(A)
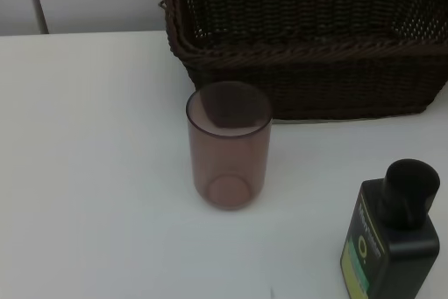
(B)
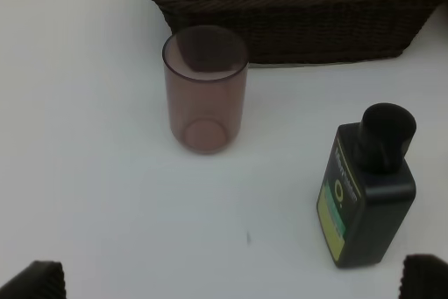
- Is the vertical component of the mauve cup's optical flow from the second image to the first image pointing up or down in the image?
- Down
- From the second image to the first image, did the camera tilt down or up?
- Up
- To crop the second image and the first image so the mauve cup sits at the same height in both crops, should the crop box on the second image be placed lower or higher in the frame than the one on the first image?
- Higher
